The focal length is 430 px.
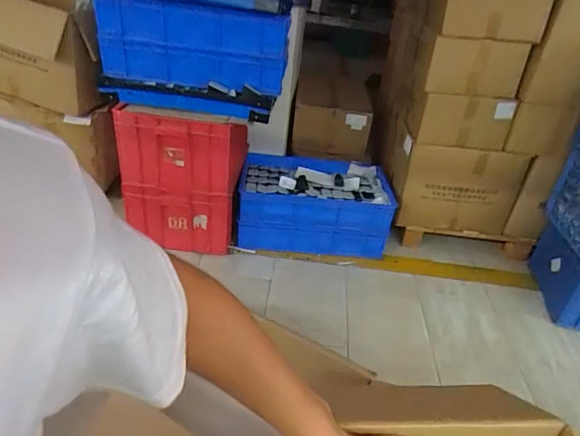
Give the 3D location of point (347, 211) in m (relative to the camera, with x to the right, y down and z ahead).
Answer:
(0.228, -0.026, 1.677)

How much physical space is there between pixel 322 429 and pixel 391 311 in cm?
127.9

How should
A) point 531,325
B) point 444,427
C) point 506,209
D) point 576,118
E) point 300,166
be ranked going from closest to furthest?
point 444,427, point 576,118, point 531,325, point 506,209, point 300,166

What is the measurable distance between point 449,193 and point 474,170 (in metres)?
0.136

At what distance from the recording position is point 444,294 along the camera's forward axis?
65.13 inches

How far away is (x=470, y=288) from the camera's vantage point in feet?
5.466

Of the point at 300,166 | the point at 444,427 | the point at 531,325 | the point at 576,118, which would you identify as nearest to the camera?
the point at 444,427

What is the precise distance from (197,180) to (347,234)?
62.7 centimetres

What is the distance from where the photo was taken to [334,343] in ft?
4.811

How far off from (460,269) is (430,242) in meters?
0.169

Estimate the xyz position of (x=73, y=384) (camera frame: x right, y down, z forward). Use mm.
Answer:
(-145, 111, 298)

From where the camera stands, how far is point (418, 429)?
560 mm

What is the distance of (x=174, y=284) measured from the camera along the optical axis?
14.03 inches

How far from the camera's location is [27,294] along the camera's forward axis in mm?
178

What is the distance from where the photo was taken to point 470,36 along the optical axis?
1337mm

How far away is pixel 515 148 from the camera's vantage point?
4.966 feet

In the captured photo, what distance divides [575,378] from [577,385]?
2.4cm

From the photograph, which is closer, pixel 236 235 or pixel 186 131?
pixel 186 131

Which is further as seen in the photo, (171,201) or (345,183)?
(345,183)

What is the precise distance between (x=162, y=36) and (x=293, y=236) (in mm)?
870

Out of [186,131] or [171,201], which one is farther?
[171,201]

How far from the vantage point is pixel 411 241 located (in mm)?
1883

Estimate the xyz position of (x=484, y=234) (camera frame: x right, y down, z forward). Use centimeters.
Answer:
(83.1, 7.0, 179.0)
